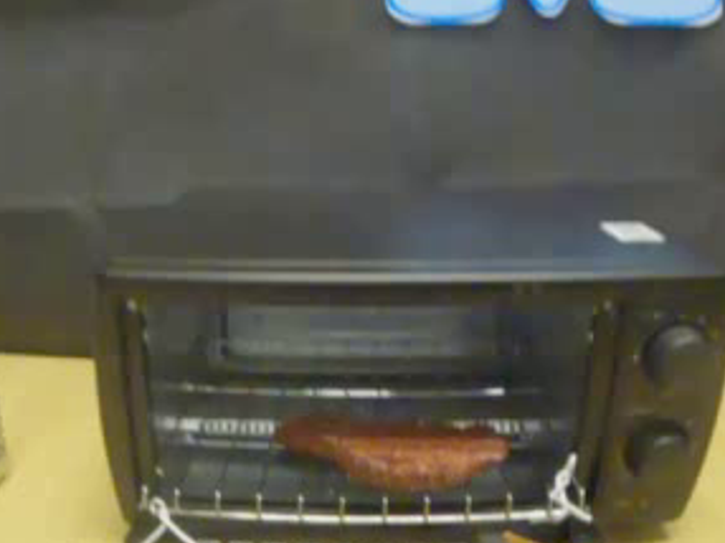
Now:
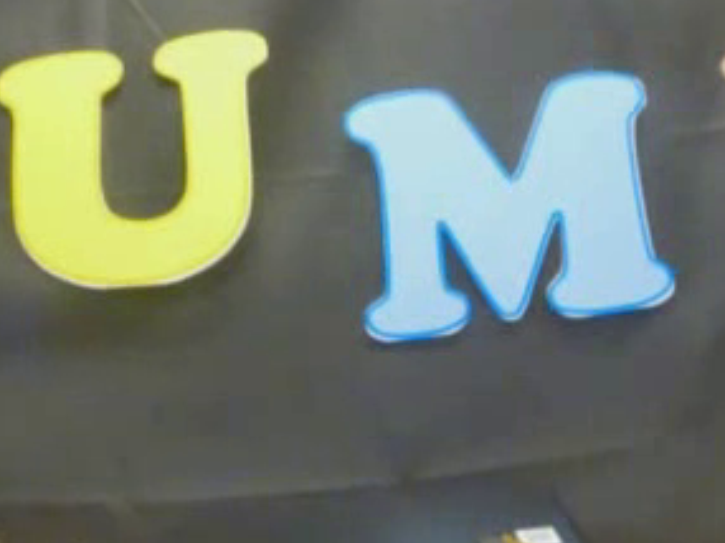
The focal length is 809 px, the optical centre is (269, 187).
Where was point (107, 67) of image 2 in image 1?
out of view
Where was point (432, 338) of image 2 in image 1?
[459, 25]
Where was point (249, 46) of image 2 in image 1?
out of view
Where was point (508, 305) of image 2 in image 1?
out of view
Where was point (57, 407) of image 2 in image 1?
[14, 91]
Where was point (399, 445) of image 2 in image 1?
[415, 149]
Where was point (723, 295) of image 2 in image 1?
out of view
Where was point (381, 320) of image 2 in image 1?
out of view
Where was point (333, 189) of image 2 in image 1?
out of view
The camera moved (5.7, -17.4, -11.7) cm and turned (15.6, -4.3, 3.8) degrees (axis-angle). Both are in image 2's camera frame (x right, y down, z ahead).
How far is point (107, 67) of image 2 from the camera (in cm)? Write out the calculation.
In image 1: out of view, so can't triangulate
Depth by eye ≈ 101.0 cm
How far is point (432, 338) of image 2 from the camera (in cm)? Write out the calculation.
In image 1: (459, 25)
Lens distortion: too large to triangulate
Depth by eye ≈ 89.3 cm
